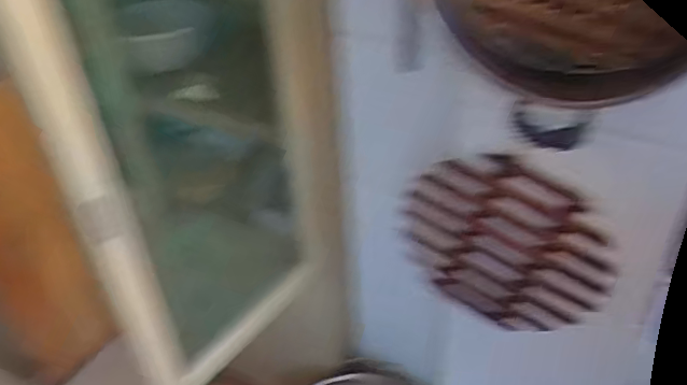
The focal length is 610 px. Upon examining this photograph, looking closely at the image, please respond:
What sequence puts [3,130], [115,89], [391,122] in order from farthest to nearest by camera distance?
[3,130], [115,89], [391,122]

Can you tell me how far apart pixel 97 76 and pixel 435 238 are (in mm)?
742

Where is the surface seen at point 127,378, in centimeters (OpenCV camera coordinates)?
(-63.0, 54.2, 179.0)

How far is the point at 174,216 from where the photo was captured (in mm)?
1433

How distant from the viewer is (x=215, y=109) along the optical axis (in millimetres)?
1201

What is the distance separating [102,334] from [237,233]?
80.8 cm

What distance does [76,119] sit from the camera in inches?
28.17

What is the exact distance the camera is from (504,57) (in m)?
0.740

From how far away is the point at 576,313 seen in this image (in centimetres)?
90.9

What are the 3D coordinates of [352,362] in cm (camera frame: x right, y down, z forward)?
(2.1, 39.6, 142.3)

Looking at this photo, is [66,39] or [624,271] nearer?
[66,39]

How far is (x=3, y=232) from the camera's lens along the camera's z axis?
1.517 m

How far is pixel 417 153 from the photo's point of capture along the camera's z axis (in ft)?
3.838

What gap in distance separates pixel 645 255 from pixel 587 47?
1.056 ft

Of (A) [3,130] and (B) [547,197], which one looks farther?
(A) [3,130]

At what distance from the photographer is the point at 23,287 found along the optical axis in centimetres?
162.8

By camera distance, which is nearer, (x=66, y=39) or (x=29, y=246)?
(x=66, y=39)

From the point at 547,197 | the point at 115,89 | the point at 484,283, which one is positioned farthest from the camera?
the point at 115,89

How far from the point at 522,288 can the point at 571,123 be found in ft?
1.105

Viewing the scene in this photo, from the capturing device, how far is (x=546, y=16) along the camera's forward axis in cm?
71.6

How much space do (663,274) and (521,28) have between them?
41.8cm

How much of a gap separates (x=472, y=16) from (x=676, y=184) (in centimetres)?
34.0

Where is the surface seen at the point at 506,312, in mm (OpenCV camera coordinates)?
(259, 190, 972)
